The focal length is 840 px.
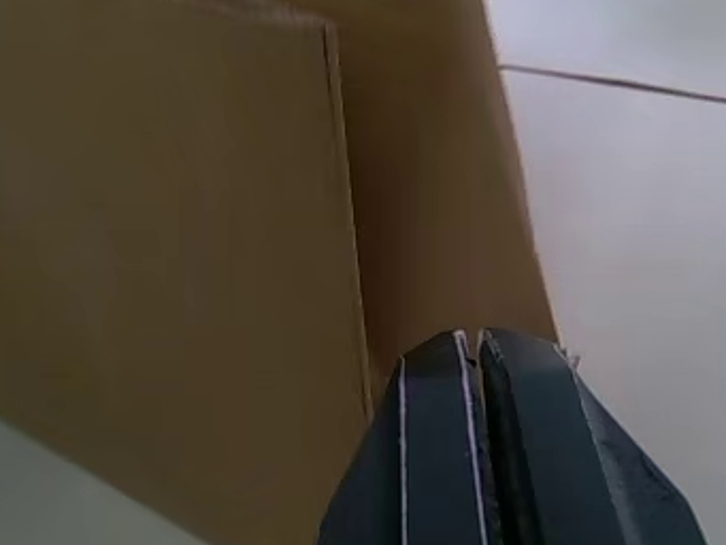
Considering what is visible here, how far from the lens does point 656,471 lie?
69 millimetres

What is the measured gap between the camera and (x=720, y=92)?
0.315m

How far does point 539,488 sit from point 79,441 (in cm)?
19.7

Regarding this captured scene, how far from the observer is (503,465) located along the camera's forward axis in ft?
0.229

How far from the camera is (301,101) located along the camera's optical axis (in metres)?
0.128

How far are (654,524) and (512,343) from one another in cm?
2.4

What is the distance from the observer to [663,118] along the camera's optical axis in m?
0.313

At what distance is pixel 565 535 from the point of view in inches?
2.43

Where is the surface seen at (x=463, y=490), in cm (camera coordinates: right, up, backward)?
(0.8, -1.7, -6.6)

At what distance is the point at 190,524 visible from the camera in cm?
22.9

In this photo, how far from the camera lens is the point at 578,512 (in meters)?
0.063

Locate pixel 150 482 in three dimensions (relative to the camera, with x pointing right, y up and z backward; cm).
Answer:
(-5.6, -5.5, -22.3)

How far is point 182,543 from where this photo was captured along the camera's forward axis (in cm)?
23.1

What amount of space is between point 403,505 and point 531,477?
1.0 centimetres

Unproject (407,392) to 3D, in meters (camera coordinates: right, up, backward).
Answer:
(0.004, -0.011, -0.078)
